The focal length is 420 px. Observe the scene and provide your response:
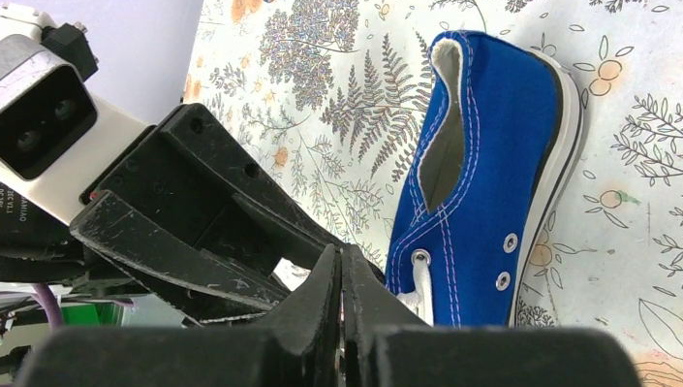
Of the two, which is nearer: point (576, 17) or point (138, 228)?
point (138, 228)

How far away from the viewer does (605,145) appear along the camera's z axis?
18.8 cm

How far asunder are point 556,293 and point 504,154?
80 millimetres

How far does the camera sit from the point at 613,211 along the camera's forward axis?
0.602ft

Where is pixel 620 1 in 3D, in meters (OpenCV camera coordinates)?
(0.126, -0.086, 0.187)

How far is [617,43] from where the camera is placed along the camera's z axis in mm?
187

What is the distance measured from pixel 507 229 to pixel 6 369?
149.4 centimetres

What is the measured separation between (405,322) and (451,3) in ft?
0.77

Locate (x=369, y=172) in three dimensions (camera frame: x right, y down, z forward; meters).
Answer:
(0.020, -0.015, 0.304)

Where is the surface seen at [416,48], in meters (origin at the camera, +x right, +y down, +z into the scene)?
(0.049, -0.096, 0.278)

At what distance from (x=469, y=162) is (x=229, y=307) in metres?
0.13

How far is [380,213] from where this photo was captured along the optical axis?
0.963 ft

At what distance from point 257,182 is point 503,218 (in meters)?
0.11

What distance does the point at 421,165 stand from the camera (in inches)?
7.48

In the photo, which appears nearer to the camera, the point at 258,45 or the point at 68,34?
the point at 68,34

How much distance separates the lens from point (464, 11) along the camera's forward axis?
0.822ft

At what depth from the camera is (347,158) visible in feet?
1.06

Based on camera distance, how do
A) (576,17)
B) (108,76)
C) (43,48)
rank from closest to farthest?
1. (43,48)
2. (576,17)
3. (108,76)

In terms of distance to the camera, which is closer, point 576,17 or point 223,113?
point 576,17

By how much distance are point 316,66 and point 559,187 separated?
232 mm

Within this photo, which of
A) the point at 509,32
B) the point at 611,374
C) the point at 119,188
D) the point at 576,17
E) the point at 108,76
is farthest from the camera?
the point at 108,76

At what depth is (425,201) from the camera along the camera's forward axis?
18.9 centimetres

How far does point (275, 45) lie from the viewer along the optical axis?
417 millimetres
